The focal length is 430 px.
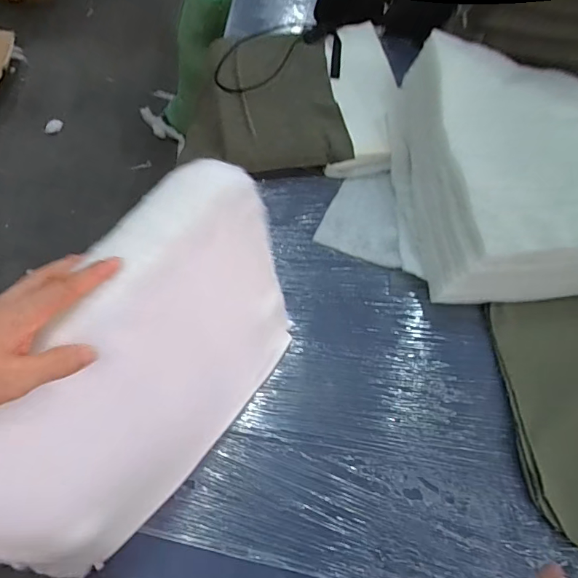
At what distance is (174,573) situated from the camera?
63.1 centimetres

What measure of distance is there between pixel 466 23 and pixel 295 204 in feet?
1.994

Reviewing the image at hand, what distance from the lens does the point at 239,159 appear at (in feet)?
2.944

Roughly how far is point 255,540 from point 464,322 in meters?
0.530

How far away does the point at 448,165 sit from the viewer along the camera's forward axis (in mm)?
819

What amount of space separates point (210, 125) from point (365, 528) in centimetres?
86.5

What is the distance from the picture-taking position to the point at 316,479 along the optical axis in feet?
2.294

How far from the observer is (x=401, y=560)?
2.124 feet

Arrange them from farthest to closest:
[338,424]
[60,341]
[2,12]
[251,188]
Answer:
[2,12] → [338,424] → [251,188] → [60,341]

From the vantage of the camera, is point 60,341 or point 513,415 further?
point 513,415

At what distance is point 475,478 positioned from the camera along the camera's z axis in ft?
2.297

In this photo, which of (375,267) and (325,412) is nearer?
(325,412)

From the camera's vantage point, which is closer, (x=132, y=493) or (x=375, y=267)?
(x=132, y=493)

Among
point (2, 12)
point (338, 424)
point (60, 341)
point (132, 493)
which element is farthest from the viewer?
point (2, 12)

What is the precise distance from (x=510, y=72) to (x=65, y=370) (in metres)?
0.966

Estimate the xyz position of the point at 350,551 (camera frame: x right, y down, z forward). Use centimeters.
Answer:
(9.4, 40.0, 65.3)

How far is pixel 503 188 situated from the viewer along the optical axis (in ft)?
2.595

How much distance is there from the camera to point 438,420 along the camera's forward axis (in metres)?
0.756

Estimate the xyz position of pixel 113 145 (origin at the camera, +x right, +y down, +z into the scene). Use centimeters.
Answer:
(-79.1, -65.0, 193.8)

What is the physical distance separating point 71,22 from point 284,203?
2.039m

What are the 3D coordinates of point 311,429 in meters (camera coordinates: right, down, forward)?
(0.039, 0.240, 0.732)

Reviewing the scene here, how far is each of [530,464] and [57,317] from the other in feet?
2.403

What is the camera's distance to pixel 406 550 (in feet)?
2.140
